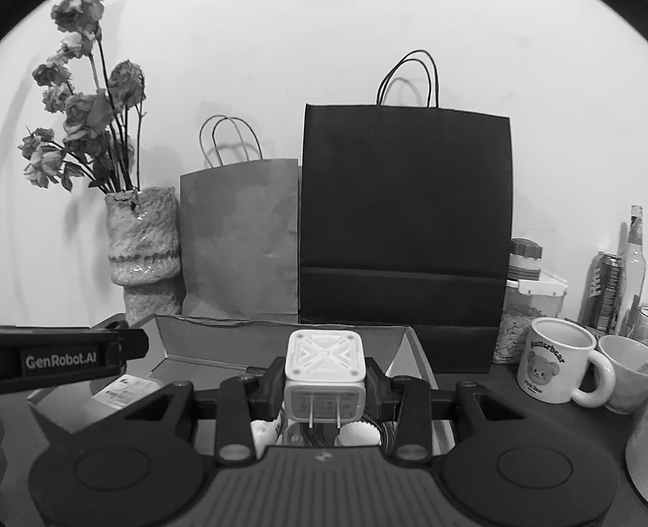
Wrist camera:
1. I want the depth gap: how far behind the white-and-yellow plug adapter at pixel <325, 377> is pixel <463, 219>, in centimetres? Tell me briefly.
19.1 centimeters.
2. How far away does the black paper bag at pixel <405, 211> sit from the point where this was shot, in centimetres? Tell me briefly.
Roughly 32.5 centimeters from the viewpoint.
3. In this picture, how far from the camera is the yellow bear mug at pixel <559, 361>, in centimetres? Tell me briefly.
Estimated at 25.7 centimeters.
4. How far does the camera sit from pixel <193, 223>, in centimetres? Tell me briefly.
Close to 43.6 centimeters.
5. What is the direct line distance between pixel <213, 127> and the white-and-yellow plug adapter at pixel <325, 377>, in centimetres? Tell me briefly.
Just about 48.0 centimeters.
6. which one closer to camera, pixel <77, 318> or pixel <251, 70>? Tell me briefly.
Going with pixel <251, 70>.
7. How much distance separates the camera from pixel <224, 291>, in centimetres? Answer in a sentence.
It's 43.4 centimeters away.
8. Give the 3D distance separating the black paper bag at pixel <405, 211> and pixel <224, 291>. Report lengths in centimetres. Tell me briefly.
Close to 28.0 centimeters.
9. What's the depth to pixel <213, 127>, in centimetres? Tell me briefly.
About 43.1 centimeters from the camera.
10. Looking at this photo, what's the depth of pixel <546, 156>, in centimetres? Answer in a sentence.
It's roughly 36.1 centimeters from the lens.
